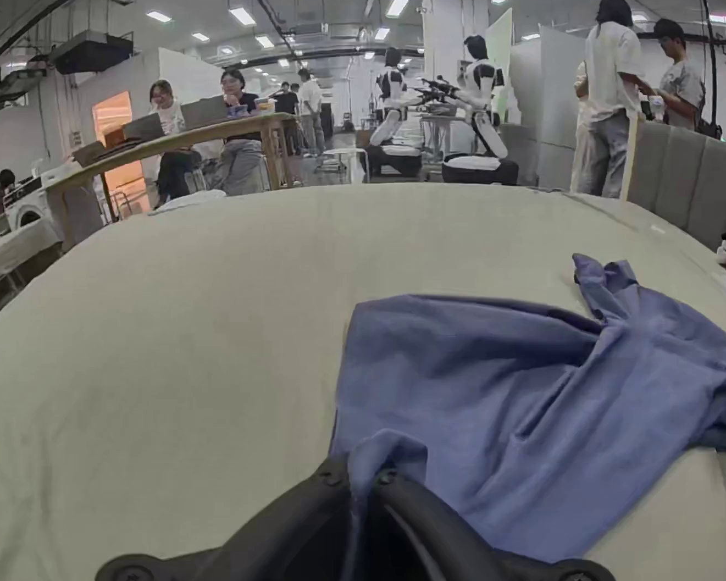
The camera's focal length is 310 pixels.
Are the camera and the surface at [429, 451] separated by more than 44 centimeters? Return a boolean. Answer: False
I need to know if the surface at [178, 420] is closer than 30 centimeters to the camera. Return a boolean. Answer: True
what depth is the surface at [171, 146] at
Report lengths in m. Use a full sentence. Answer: The camera is separated from the surface at [171, 146] by 1.398 meters.
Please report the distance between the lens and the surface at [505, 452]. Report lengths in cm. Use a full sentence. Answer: The camera is separated from the surface at [505, 452] by 17.0 centimeters.
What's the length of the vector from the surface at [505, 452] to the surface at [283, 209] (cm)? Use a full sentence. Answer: Going straight from the surface at [505, 452] to the surface at [283, 209] covers 66.8 centimeters.
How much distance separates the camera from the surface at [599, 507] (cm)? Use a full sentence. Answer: Along the camera's viewing axis, the surface at [599, 507] is 10.7 centimeters out.
